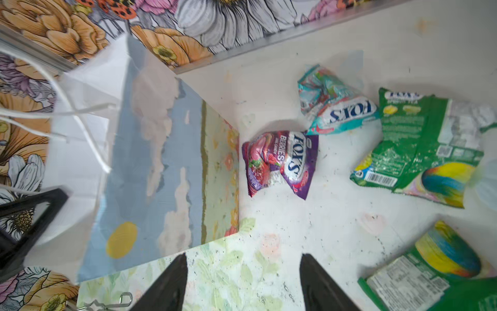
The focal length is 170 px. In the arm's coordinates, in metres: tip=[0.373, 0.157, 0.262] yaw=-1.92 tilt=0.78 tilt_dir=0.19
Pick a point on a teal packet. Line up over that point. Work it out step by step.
Teal packet: at (336, 113)
Where the gripper would land: (303, 217)
Gap right in the image ≈ 0.064 m
Gap up in the image ≈ 0.149 m
Image right, in the arm's axes = (cos(yaw), sin(yaw)) = (cos(-1.92), sin(-1.92)) = (-0.342, -0.940)
Image up, in the arm's axes = (-sin(yaw), cos(yaw)) = (0.940, -0.342)
Move = gap right × image right + gap up × image up = 0.064 × (-0.342, -0.940) + 0.149 × (0.940, -0.342) = (0.118, -0.111) m
Goal = tip + move = (0.373, 0.157) + (0.118, -0.111) = (0.491, 0.046) m
Distance to move = √(0.118² + (-0.111)²) = 0.162 m
Lined up before the move (within 0.02 m)? 0.162 ≥ 0.02, so no
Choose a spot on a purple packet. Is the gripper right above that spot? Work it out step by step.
Purple packet: at (279, 161)
Where the gripper would land: (303, 217)
Gap right in the image ≈ -0.024 m
Gap up in the image ≈ 0.089 m
Image right, in the arm's axes = (cos(yaw), sin(yaw)) = (cos(-1.92), sin(-1.92)) = (-0.342, -0.940)
Image up, in the arm's axes = (-sin(yaw), cos(yaw)) = (0.940, -0.342)
Move = gap right × image right + gap up × image up = -0.024 × (-0.342, -0.940) + 0.089 × (0.940, -0.342) = (0.092, -0.008) m
Goal = tip + move = (0.373, 0.157) + (0.092, -0.008) = (0.465, 0.149) m
Distance to move = √(0.092² + (-0.008)²) = 0.092 m
Lined up (within 0.02 m)? 0.092 ≥ 0.02, so no
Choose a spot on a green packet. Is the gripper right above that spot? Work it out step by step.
Green packet: at (419, 150)
Where the gripper would land: (303, 217)
Gap right in the image ≈ 0.153 m
Gap up in the image ≈ 0.090 m
Image right, in the arm's axes = (cos(yaw), sin(yaw)) = (cos(-1.92), sin(-1.92)) = (-0.342, -0.940)
Image up, in the arm's axes = (-sin(yaw), cos(yaw)) = (0.940, -0.342)
Move = gap right × image right + gap up × image up = 0.153 × (-0.342, -0.940) + 0.090 × (0.940, -0.342) = (0.032, -0.175) m
Goal = tip + move = (0.373, 0.157) + (0.032, -0.175) = (0.405, -0.018) m
Distance to move = √(0.032² + (-0.175)²) = 0.178 m
Lined up (within 0.02 m)? 0.178 ≥ 0.02, so no
